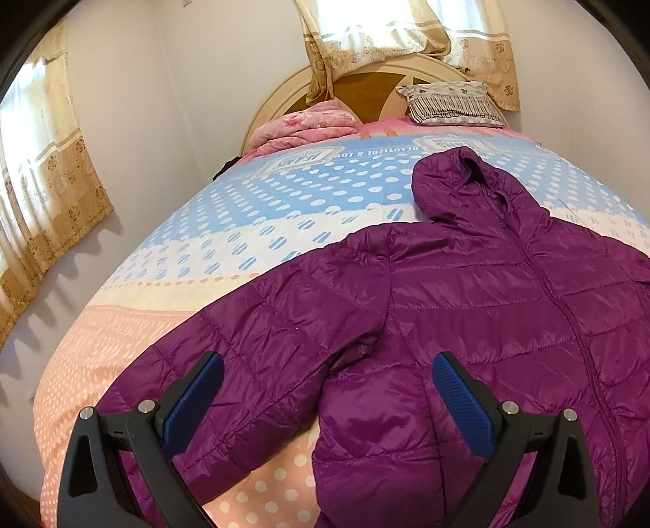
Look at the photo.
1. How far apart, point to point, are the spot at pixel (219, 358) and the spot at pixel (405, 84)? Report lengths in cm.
Roughly 171.7 cm
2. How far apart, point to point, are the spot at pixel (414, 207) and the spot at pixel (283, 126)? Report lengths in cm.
Roughly 101.5 cm
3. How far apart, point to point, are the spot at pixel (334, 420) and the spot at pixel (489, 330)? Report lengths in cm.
Roughly 14.2 cm
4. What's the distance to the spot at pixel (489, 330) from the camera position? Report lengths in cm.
Roughly 16.9 cm
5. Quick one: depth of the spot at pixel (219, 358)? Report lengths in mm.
Roughly 99 mm
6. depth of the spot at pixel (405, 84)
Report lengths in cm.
Roughly 121.9 cm
